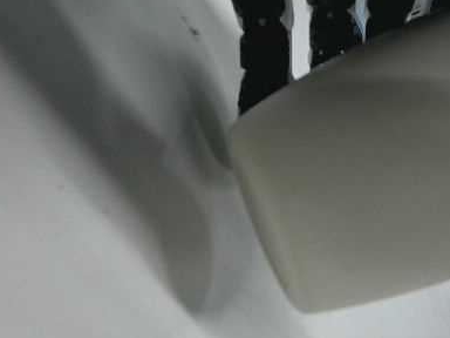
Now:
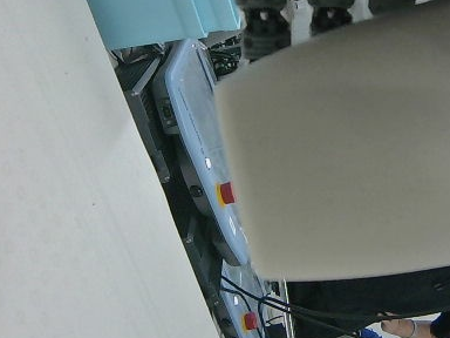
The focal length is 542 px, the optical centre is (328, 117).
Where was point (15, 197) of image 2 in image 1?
hidden
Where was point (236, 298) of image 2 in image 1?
hidden
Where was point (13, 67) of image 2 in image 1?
out of view
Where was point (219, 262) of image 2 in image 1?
hidden
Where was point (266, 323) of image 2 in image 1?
hidden
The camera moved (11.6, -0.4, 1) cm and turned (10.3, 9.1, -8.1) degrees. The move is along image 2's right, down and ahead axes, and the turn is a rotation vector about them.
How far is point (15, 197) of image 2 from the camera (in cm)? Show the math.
Same point in image 1: hidden, so can't triangulate
Depth by eye ≈ 31.1 cm
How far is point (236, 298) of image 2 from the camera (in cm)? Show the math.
Same point in image 1: hidden, so can't triangulate
Depth by eye ≈ 89.8 cm
